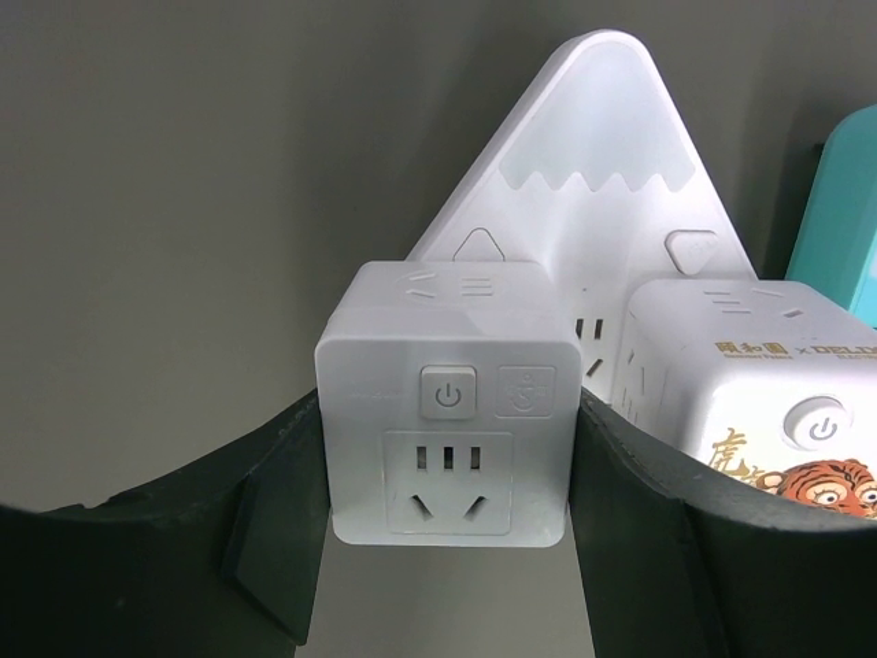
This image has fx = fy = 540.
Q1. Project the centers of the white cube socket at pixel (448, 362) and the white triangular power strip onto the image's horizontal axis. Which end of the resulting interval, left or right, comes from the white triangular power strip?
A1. right

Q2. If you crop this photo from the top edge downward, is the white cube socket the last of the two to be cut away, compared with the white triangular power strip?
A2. yes

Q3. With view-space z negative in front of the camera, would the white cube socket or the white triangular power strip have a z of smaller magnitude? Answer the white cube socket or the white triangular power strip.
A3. the white cube socket

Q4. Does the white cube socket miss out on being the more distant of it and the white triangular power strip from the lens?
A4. yes

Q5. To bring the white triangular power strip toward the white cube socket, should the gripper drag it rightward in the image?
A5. no

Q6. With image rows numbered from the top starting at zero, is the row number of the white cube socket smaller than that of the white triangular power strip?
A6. no

